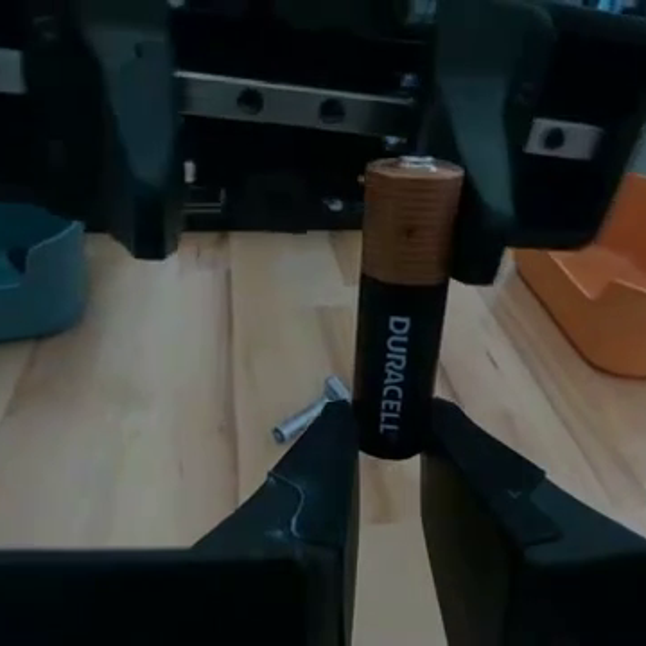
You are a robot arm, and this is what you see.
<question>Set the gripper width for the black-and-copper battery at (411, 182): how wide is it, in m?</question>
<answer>0.014</answer>
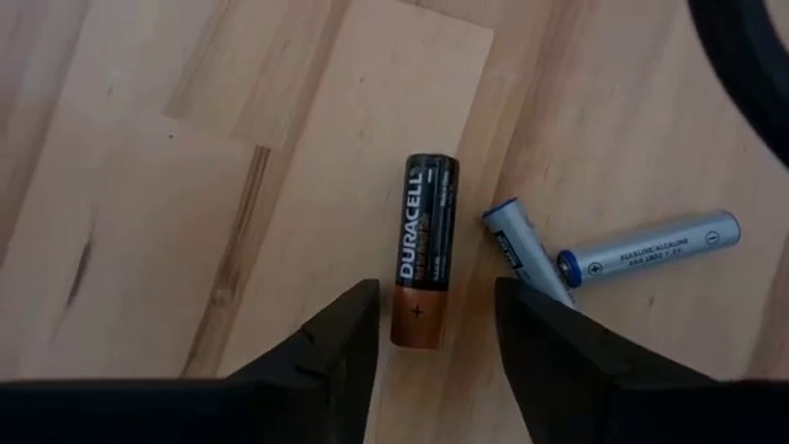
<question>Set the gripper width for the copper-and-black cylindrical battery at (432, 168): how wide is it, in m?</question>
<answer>0.012</answer>
